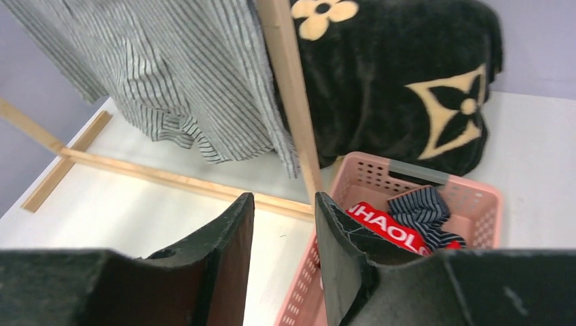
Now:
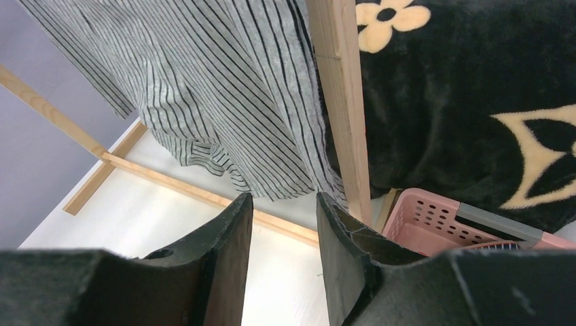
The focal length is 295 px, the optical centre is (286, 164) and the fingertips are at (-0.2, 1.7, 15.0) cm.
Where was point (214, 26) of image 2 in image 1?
[189, 4]
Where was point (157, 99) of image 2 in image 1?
[136, 72]
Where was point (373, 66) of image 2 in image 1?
[314, 51]
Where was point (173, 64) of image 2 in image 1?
[152, 40]
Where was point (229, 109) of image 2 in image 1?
[200, 75]
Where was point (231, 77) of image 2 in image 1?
[201, 46]
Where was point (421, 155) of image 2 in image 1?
[358, 123]
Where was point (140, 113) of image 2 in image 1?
[117, 88]
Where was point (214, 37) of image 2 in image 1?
[189, 14]
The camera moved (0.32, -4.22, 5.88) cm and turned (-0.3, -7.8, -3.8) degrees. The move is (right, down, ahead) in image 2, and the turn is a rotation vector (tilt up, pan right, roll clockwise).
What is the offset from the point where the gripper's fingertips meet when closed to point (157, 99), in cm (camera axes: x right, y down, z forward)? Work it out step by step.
Same point in image 1: (136, 72)
Lens distortion: small
With the camera's turn undone = (136, 72) rotated by (0.3, 7.8, 3.8) degrees = (189, 67)
Disparity in x = 189 - 157 = 32 px
Pixels from centre = 189 - 286 = -97 px
Depth = (focal length × move right - pixels from centre × move ahead) / disparity = (295 × 0.32 - (-97) × 5.88) / 32 = (94.4 - (-570.36)) / 32 = 664.76 / 32 = 20.8 cm
Right of the camera = (x - centre x) × depth / focal length = (157 - 286) × 20.8 / 295 = -9.1 cm
Down from the camera = (y - centre y) × depth / focal length = (99 - 164) × 20.8 / 295 = -4.6 cm
Offset = (right, down, depth) - fingertips = (-9.1, -4.6, 20.8) - (-0.2, 1.7, 15.0) = (-8.9, -6.3, 5.8) cm
Between the fingers? no
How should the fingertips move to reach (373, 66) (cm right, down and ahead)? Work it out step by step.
Same point in image 1: (314, 51)
Lens distortion: small
With the camera's turn undone = (314, 51) rotated by (0.3, 7.8, 3.8) degrees = (363, 50)
Disparity in y = 50 - 66 = -16 px
Pixels from centre = 50 - 164 = -114 px
Depth = (focal length × move down - pixels from centre × move ahead) / disparity = (295 × (-4.22) - (-114) × 5.88) / (-16) = (-1244.9 - (-670.32)) / (-16) = -574.58 / (-16) = 35.9 cm
Right of the camera = (x - centre x) × depth / focal length = (373 - 286) × 35.9 / 295 = 10.6 cm
Down from the camera = (y - centre y) × depth / focal length = (66 - 164) × 35.9 / 295 = -11.9 cm
Offset = (right, down, depth) - fingertips = (10.6, -11.9, 35.9) - (-0.2, 1.7, 15.0) = (10.8, -13.6, 20.9) cm
Between the fingers? no
